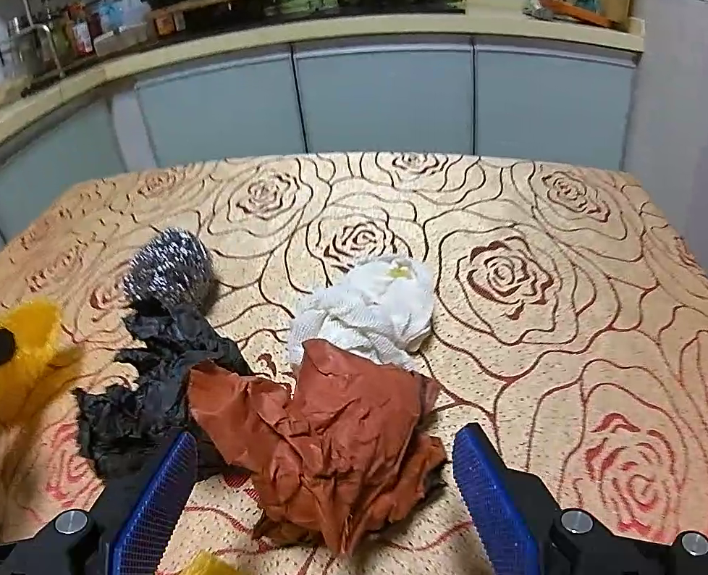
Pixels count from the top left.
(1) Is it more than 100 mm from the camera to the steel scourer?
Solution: yes
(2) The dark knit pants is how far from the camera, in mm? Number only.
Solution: no dark knit pants in this image
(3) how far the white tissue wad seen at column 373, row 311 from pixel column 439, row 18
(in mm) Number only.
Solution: 788
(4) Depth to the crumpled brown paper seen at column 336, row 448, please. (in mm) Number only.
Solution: 118
